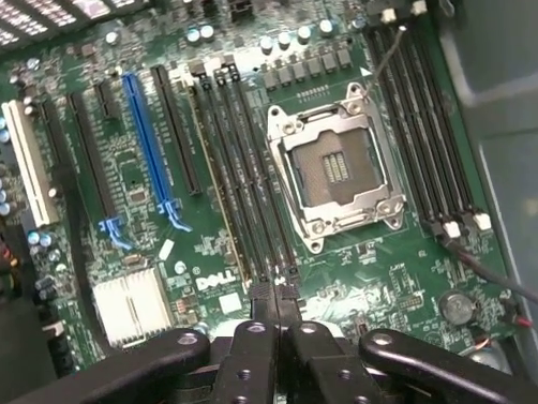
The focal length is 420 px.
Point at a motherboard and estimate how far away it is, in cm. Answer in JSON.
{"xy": [258, 126], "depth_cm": 28.9}
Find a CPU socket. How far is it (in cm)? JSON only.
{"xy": [330, 149], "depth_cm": 28.5}
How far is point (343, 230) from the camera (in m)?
0.283
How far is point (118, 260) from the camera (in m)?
0.293
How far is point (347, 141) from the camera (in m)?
0.285
